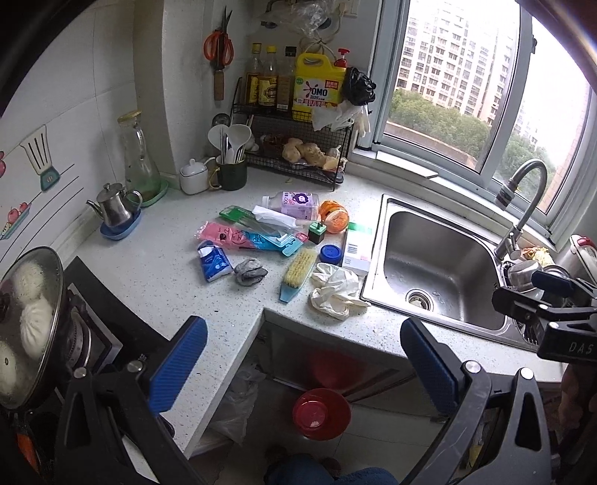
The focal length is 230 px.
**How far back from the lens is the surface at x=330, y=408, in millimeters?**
800 mm.

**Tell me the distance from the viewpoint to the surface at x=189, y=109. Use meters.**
0.483 m.

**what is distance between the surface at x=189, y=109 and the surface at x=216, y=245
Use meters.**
0.406 m.

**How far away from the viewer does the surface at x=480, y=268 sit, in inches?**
22.8 in.

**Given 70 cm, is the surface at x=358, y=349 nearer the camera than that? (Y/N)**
Y.

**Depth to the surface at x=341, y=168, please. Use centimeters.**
63.9 cm.

